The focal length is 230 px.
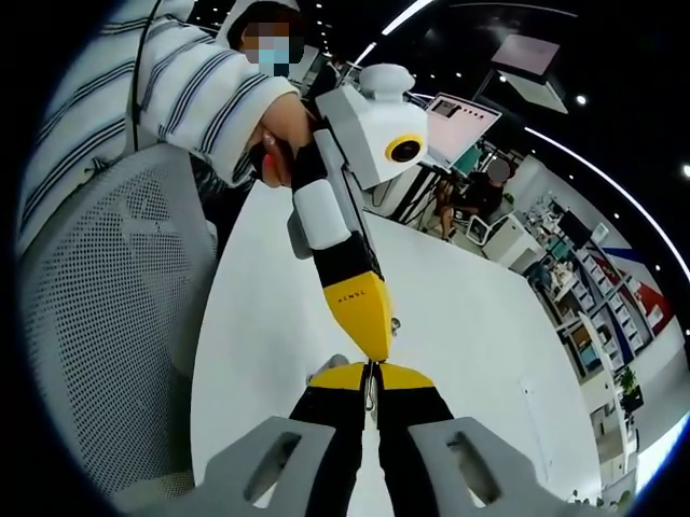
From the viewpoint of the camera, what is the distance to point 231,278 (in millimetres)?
254

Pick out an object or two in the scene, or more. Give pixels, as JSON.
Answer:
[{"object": "thin cotter pin", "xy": [374, 387]}]

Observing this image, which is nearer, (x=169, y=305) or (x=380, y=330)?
(x=380, y=330)

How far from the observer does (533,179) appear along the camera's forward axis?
13.930ft

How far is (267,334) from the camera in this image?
231mm

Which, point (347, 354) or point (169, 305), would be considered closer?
point (169, 305)

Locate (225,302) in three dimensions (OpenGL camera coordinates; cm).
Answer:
(-15.5, -4.5, -23.0)

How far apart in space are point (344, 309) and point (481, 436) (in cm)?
9.0

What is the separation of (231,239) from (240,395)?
217mm

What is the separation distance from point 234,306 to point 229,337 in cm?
4.1

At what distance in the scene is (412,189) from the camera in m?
0.810

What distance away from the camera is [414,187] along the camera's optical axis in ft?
2.637

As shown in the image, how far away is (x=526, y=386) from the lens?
0.364 m

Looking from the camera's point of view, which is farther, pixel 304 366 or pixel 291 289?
pixel 291 289

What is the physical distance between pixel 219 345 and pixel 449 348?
0.337 meters

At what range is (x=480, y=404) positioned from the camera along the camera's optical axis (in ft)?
0.927

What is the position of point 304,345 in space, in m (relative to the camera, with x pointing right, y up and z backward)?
(-0.062, -0.093, -0.244)

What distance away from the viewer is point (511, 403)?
30.9cm
